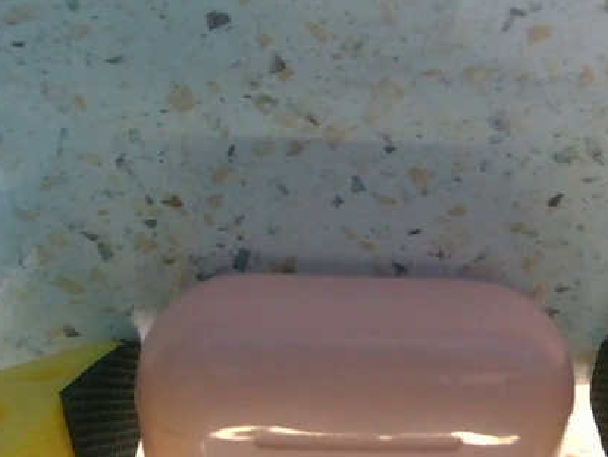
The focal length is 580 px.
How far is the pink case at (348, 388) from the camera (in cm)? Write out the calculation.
True size: about 5.9 cm
Edge pixels: (137, 388), (573, 388)
Size in pixels = 573 - 137 = 436 px
Distance from the camera = focal length * true size / size in pixels = 580 * 5.9 / 436 = 7.8 cm
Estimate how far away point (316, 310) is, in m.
0.076
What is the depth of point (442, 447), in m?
0.075
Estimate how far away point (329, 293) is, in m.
0.079
